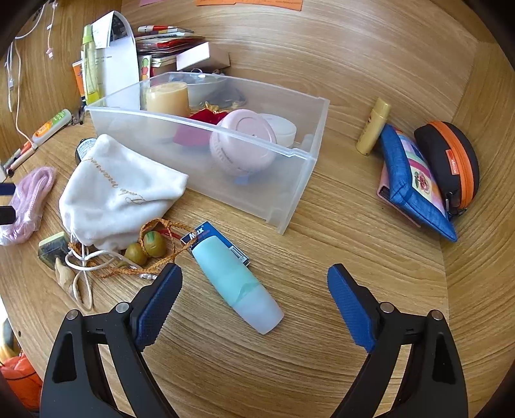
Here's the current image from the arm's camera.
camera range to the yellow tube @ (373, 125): 0.247 metres.
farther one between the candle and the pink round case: The candle.
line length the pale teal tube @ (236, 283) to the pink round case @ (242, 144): 0.085 metres.
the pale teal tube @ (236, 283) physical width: 0.024 metres.
